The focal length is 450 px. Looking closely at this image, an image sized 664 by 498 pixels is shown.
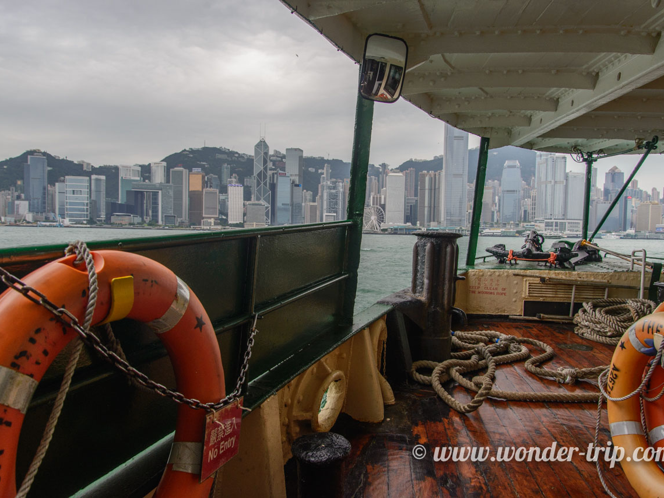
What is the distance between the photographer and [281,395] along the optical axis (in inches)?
80.5

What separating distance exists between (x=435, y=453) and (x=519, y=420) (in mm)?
720

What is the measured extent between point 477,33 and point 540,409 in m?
2.49

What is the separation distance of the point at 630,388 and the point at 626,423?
0.16m

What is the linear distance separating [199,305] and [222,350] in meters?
0.64

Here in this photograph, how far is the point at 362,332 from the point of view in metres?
2.88

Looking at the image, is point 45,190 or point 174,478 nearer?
point 174,478

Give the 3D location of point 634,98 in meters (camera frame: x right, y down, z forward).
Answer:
(3.10, -1.55, 4.59)

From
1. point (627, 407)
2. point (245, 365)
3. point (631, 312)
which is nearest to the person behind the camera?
point (245, 365)

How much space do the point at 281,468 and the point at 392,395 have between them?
1.32 m

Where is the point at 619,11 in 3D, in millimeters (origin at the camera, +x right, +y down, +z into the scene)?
(1760, -1451, 2737)

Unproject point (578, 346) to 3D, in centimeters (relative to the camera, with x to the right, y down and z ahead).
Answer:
(239, 94, 434)

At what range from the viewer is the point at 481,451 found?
7.71 ft

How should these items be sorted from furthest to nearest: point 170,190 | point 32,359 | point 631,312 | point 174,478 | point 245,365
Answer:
point 170,190
point 631,312
point 245,365
point 174,478
point 32,359

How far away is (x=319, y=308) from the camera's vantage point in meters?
2.73

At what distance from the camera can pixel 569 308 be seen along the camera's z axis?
5.37 m

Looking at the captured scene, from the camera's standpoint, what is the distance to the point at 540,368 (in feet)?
11.6

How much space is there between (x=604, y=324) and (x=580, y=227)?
453 cm

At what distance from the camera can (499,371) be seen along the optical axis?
3.57 meters

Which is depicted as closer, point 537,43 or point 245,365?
point 245,365

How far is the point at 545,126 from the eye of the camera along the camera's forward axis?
5.02 metres

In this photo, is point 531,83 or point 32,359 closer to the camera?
point 32,359

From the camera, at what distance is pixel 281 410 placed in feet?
6.82
